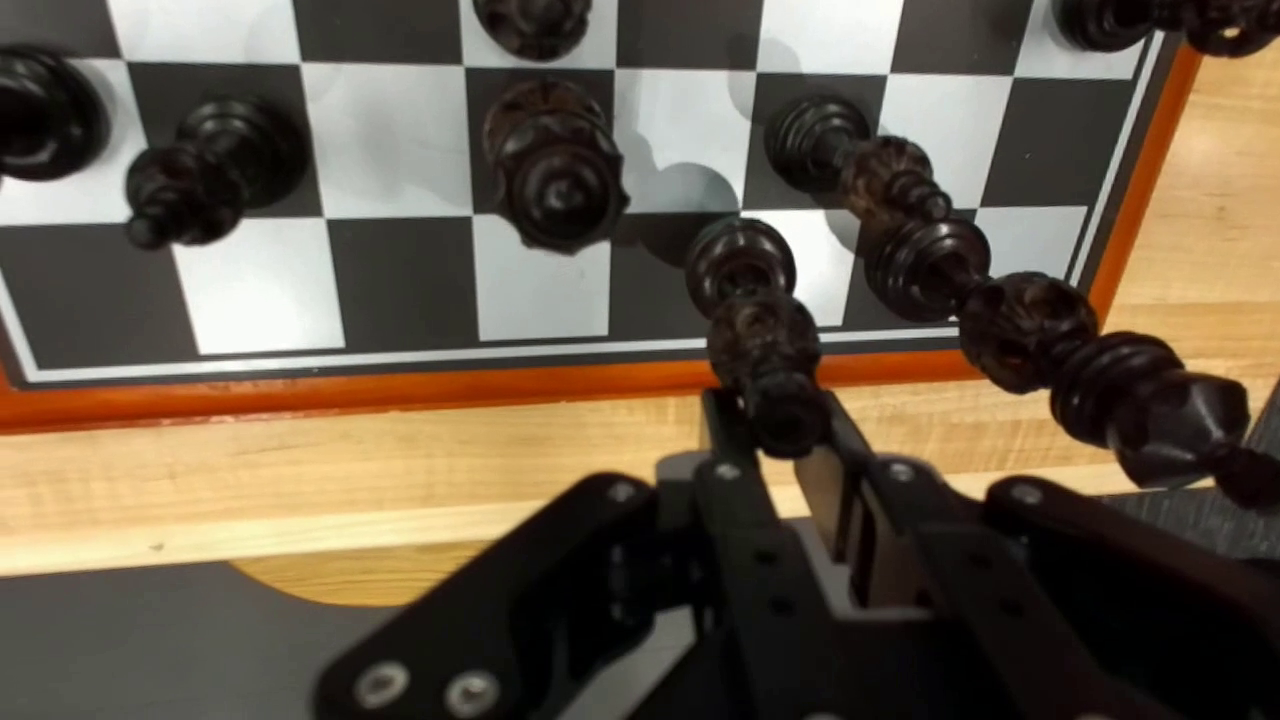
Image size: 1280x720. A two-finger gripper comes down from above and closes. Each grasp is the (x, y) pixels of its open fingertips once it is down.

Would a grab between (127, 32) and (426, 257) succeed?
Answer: No

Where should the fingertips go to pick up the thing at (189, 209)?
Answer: [[195, 23], [211, 313]]

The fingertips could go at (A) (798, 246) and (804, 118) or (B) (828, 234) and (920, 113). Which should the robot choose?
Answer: B

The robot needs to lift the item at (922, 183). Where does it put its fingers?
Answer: [[801, 172], [935, 176]]

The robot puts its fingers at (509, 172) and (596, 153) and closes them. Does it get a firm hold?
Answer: No

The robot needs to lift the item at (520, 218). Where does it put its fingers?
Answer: [[448, 191], [656, 135]]

